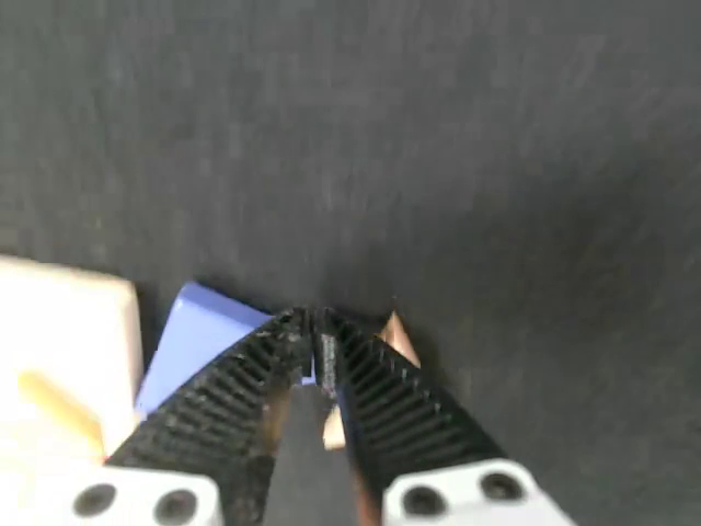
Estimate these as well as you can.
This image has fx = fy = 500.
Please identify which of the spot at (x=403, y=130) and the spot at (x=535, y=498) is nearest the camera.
the spot at (x=535, y=498)
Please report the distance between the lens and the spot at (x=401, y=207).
around 109 mm
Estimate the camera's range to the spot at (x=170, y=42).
around 94 mm
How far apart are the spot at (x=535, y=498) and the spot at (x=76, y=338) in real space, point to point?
around 113 mm
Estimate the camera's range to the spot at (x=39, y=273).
around 123 mm
